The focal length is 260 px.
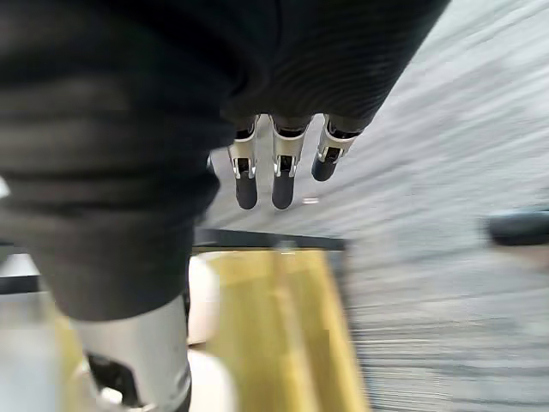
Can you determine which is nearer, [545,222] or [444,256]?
[545,222]

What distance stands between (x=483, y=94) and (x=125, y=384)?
67.3 centimetres

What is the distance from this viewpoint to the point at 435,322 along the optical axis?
512 mm

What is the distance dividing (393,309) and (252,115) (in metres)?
0.60

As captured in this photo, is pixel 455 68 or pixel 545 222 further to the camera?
pixel 455 68

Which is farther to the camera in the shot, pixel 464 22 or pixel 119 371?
pixel 464 22

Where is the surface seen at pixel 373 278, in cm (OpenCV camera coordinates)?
(24.2, 14.3, 59.0)

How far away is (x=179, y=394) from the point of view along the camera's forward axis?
0.08 meters

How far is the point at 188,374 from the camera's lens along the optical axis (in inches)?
3.41

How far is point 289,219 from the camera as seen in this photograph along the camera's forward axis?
2.457 ft

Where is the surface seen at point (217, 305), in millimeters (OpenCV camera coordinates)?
(-51, 92, 265)

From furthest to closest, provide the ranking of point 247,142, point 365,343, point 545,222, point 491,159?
point 365,343
point 491,159
point 545,222
point 247,142

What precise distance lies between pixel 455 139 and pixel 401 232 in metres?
0.21

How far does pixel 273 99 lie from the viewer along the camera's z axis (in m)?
0.07

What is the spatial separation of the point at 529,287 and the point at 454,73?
1.393ft

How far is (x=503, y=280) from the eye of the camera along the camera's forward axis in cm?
45.4

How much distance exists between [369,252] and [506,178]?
28.2 centimetres

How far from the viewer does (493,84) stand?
0.48 meters

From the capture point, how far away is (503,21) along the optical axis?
47.5 cm

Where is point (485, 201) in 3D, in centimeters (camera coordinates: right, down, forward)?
(40.2, -2.6, 47.7)

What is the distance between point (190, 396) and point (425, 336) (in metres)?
0.58

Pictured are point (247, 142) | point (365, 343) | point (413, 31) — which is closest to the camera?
point (413, 31)

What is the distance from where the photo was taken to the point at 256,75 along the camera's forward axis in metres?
0.06
